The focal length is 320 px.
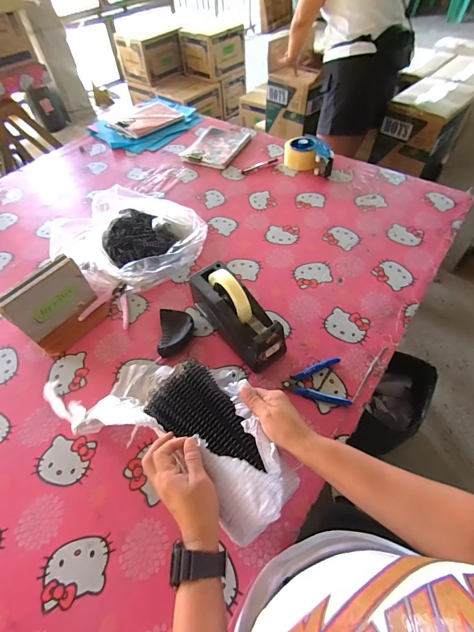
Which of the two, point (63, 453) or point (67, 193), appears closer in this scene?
point (63, 453)

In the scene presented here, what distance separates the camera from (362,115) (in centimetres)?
135.9

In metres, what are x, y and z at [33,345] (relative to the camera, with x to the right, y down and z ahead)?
(-0.398, 0.058, 0.625)

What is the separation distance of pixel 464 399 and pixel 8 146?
105.50 inches

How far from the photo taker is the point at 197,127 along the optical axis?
113.5cm

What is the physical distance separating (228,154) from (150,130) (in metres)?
0.337

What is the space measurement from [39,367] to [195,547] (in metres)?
0.440

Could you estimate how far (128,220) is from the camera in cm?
78.3

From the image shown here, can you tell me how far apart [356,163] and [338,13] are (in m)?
0.742

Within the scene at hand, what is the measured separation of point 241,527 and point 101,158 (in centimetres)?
110.3

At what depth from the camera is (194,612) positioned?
1.046 ft

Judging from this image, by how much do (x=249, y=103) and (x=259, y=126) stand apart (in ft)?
1.694

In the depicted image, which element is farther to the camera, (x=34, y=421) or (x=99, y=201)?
(x=99, y=201)

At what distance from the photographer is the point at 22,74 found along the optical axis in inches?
62.24

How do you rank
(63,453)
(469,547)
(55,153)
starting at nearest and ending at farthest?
(469,547)
(63,453)
(55,153)

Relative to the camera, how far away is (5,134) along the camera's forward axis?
1823mm

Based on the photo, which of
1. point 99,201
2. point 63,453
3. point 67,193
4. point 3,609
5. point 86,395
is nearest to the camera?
point 3,609

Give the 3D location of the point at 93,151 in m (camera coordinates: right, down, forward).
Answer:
(-0.479, -0.550, 1.064)

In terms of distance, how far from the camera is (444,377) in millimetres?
1441

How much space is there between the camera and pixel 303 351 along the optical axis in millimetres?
599

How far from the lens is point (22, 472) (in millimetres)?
490

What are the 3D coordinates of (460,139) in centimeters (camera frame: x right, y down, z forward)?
(100.9, -79.4, 143.9)

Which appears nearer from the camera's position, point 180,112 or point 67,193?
point 67,193
